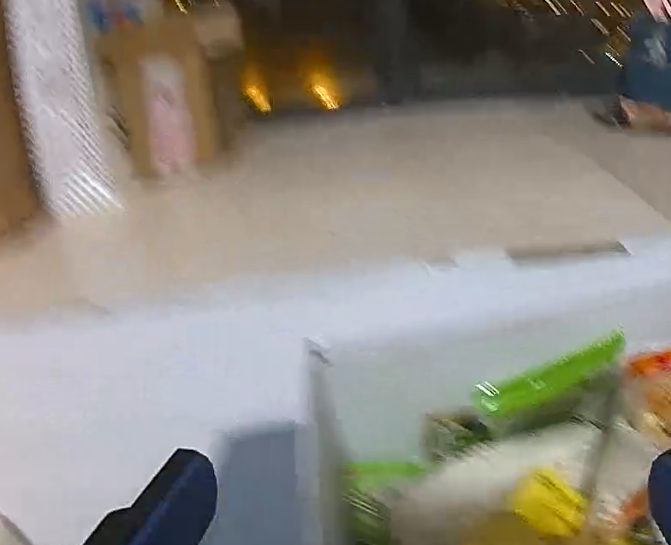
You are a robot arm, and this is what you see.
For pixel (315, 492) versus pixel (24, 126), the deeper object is pixel (24, 126).
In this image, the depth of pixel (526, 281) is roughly 34.1 cm.
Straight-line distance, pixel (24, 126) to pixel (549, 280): 62.1 cm.
